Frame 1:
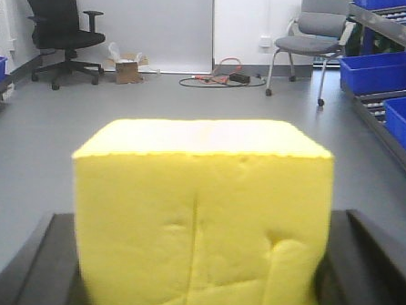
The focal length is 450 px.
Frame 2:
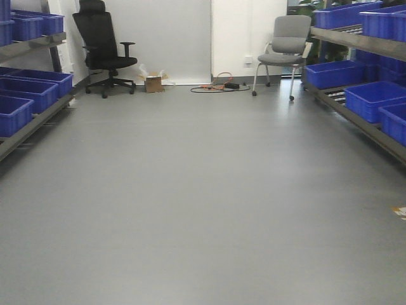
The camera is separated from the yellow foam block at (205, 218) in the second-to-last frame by 0.08m.
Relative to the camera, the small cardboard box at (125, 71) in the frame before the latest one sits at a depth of 3.78m.
